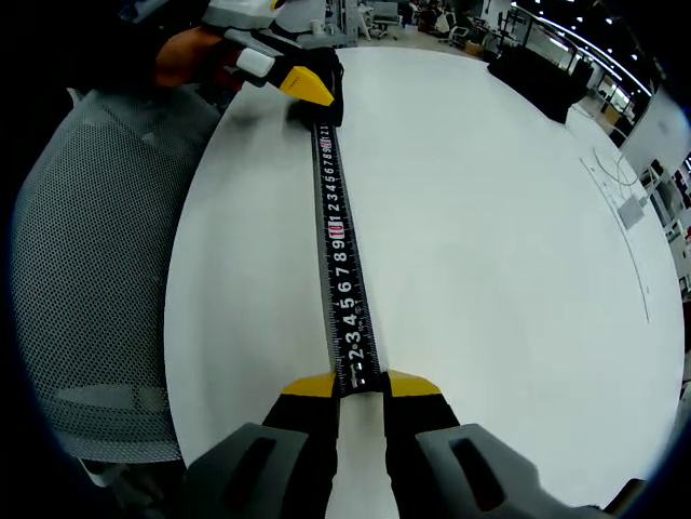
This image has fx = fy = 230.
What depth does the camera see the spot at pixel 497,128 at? 22.4 cm
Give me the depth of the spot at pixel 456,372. 12.3 cm
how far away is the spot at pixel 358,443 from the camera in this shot 10.8 cm
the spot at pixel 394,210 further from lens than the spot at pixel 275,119 No
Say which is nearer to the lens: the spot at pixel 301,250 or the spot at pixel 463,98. The spot at pixel 301,250
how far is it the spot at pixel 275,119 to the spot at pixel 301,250 19.4 cm
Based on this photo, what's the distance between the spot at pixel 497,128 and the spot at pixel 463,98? 7.9 cm
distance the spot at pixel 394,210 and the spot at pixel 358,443 16.4 cm
